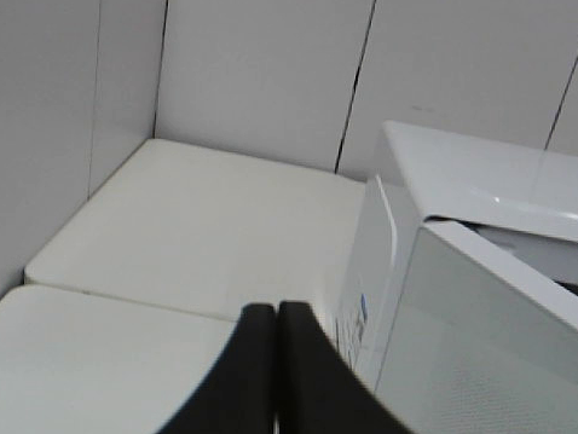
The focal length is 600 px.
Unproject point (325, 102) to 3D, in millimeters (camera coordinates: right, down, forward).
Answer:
(70, -219, 1131)

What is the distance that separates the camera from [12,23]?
54.5 cm

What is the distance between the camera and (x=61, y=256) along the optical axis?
2.425 feet

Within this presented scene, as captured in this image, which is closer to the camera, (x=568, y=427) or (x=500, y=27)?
(x=568, y=427)

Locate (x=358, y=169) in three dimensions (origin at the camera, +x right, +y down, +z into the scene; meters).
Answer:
(0.138, -0.094, 1.184)

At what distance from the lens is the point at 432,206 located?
39.9 centimetres

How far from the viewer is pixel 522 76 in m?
1.08

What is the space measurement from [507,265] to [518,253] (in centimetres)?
6.1

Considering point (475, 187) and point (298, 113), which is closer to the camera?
point (475, 187)

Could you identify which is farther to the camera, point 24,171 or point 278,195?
point 278,195

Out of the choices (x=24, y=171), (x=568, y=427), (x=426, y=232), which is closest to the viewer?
(x=568, y=427)

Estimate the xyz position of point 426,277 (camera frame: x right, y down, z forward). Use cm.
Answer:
(8.5, 3.8, 37.7)

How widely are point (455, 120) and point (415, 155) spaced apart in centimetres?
66.3

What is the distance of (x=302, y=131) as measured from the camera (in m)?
1.16

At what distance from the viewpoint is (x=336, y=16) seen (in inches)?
41.64

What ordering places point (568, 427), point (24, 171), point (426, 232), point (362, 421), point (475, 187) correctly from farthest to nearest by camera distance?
point (24, 171) → point (475, 187) → point (426, 232) → point (568, 427) → point (362, 421)

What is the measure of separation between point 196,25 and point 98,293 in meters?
0.59

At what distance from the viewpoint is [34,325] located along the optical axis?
609 mm

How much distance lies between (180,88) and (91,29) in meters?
0.40

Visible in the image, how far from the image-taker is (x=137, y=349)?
0.60m

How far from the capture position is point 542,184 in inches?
19.13

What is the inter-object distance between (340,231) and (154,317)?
392 mm

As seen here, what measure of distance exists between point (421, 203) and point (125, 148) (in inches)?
28.46
